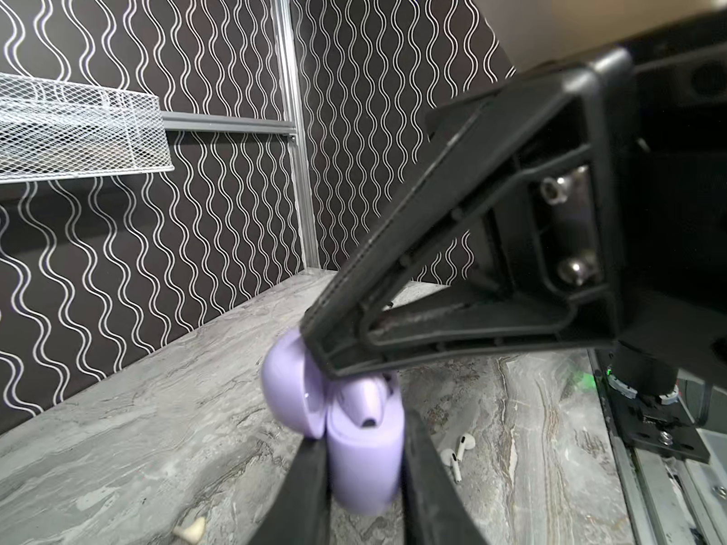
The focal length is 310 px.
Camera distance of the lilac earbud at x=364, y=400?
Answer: 7.9 centimetres.
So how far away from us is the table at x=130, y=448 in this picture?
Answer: 39.6 centimetres.
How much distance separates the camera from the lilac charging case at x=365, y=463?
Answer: 7.4 centimetres.
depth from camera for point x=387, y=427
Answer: 7.8 centimetres.
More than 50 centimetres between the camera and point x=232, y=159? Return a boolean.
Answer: True
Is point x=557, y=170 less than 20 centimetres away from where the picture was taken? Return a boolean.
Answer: True
